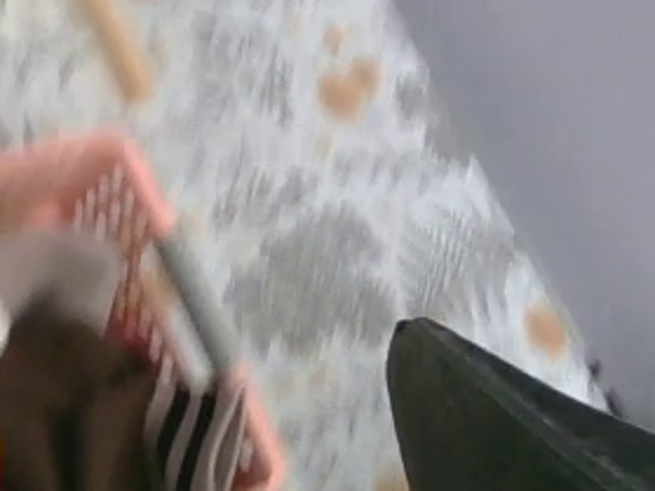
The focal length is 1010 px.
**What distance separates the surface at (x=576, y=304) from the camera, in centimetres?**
86.4 centimetres.

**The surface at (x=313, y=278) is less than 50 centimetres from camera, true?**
No.

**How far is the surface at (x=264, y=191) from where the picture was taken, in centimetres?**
Somewhere near 70.7 centimetres.

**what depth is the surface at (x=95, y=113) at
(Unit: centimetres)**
I'd say 64.3 centimetres.

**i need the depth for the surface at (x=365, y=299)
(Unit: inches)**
Maybe 28.5 inches.

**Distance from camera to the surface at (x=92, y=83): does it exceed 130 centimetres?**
No.

